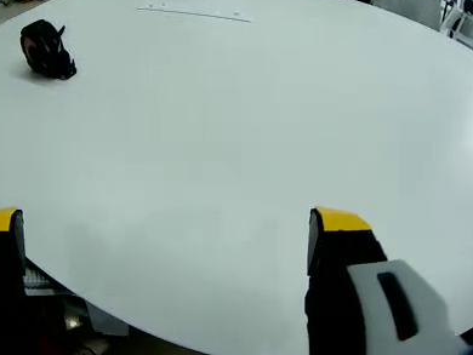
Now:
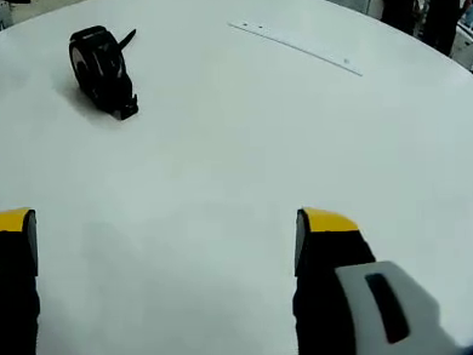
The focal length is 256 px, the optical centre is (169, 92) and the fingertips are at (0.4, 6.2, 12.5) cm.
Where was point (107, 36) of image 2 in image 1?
[48, 25]
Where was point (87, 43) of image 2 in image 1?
[35, 31]
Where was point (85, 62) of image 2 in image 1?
[35, 44]
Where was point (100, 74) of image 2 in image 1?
[47, 51]
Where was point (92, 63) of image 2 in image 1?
[40, 44]
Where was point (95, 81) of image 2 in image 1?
[44, 57]
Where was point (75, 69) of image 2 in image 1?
[27, 55]
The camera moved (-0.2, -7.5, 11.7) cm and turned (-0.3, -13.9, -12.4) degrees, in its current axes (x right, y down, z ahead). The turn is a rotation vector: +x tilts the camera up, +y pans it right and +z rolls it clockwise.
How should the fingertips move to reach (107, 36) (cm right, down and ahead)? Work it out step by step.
Same point in image 1: (48, 25)
Lens distortion: too large to triangulate
Estimated depth ≈ 28.5 cm
Right of the camera ≈ -7.2 cm
Down from the camera ≈ -6.4 cm
From the fingertips = (right, down, depth) − fingertips = (-7.2, -6.4, 28.5) − (0.4, 6.2, 12.5) = (-7.6, -12.6, 16.0) cm
Is that point where the fingertips would close? no
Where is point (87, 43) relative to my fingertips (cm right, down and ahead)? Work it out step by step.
Same point in image 1: (35, 31)
Lens distortion: too large to triangulate
Estimated depth ≈ 27.6 cm
Right of the camera ≈ -9.3 cm
Down from the camera ≈ -5.6 cm
From the fingertips = (right, down, depth) − fingertips = (-9.3, -5.6, 27.6) − (0.4, 6.2, 12.5) = (-9.7, -11.8, 15.1) cm
Is that point where the fingertips would close? no
